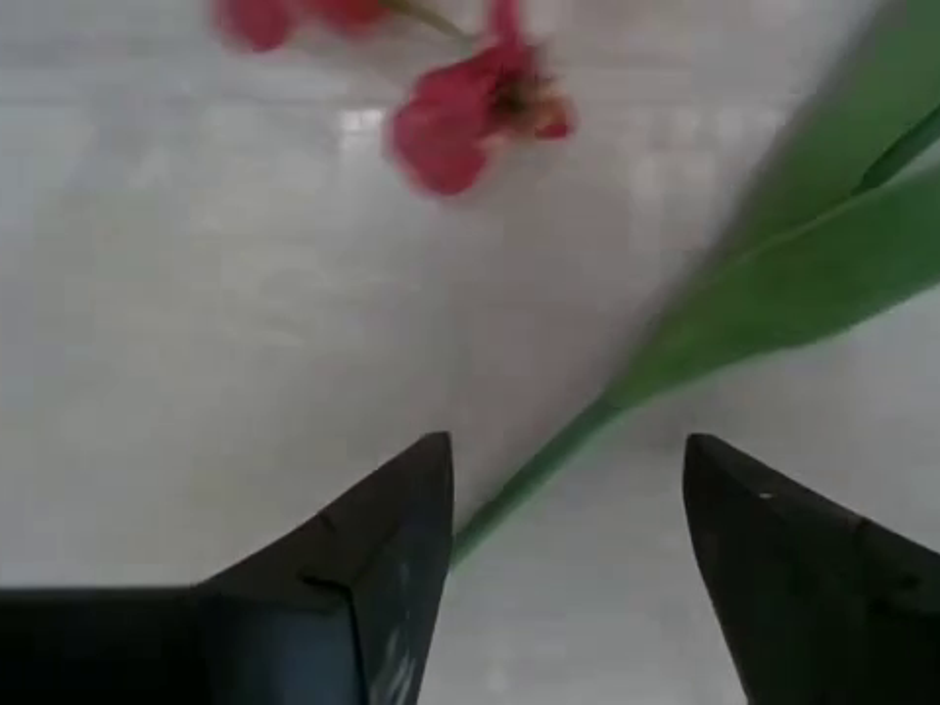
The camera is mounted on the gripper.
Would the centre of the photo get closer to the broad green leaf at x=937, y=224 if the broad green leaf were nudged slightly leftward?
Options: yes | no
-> yes
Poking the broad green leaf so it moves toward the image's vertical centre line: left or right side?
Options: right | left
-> right
